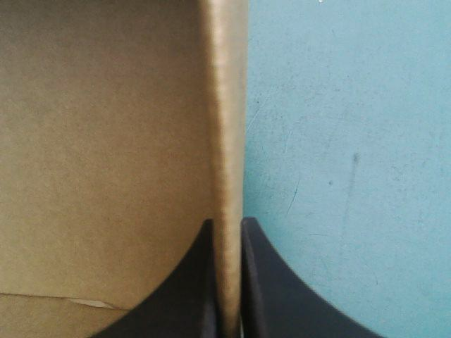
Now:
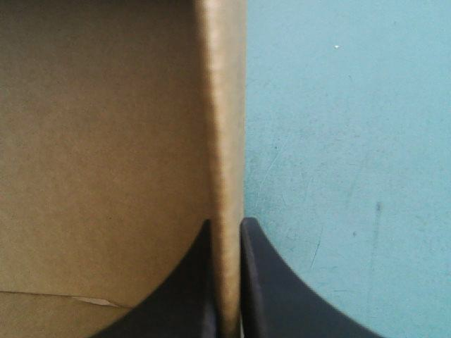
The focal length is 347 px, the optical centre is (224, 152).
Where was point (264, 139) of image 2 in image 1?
[246, 94]
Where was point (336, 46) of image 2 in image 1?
[320, 1]
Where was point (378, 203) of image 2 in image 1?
[355, 154]
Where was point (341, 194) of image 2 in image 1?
[319, 146]
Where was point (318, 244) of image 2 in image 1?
[295, 193]
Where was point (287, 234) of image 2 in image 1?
[266, 184]
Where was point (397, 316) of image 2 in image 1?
[368, 259]
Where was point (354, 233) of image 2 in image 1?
[331, 182]
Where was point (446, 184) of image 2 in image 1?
[424, 136]
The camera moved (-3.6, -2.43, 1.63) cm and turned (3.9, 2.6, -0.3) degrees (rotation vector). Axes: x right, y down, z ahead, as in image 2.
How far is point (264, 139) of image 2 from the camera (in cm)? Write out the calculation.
Same point in image 1: (246, 94)
Lens distortion: small
With the camera's turn undone = (246, 94) rotated by (-3.9, -2.6, 0.3) degrees = (230, 118)
Shift in x = 230 - 264 = -34 px
Pixels from centre = 230 - 224 = 6 px
Depth = (focal length · move right - pixels from centre · move ahead) / shift = (347 · (-3.6) - 6 · 1.63) / (-34) = (-1249.2 - 9.78) / (-34) = -1258.98 / (-34) = 37.0 cm
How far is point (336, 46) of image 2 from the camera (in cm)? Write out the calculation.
Same point in image 1: (320, 1)
Lens distortion: small
With the camera's turn undone = (320, 1) rotated by (-3.9, -2.6, 0.3) degrees = (302, 30)
Shift in x = 302 - 336 = -34 px
Pixels from centre = 302 - 224 = 78 px
Depth = (focal length · move right - pixels from centre · move ahead) / shift = (347 · (-3.6) - 78 · 1.63) / (-34) = (-1249.2 - 127.14) / (-34) = -1376.34 / (-34) = 40.5 cm
